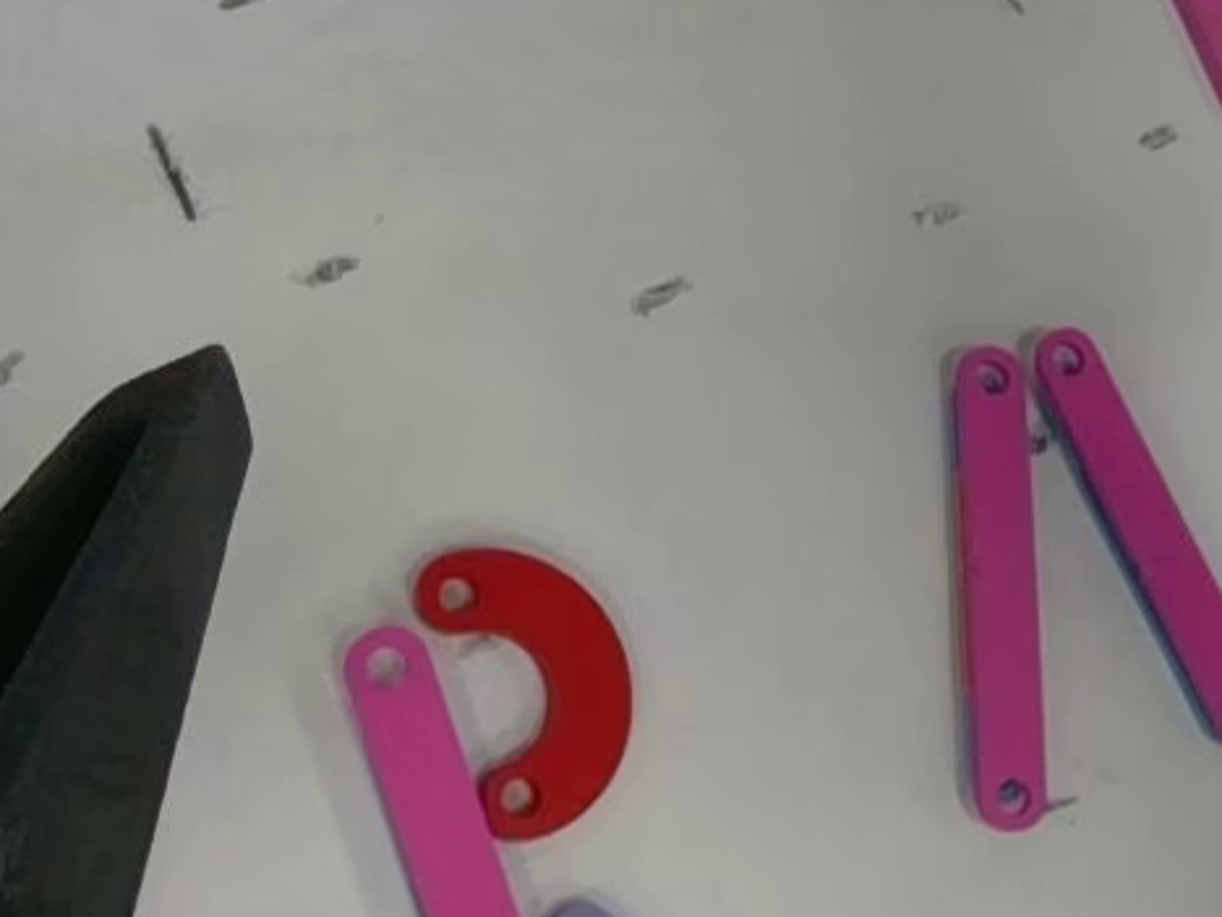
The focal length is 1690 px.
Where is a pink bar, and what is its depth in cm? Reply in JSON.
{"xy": [996, 453], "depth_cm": 45.8}
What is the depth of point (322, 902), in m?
0.39
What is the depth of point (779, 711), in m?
0.43
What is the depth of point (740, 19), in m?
0.47
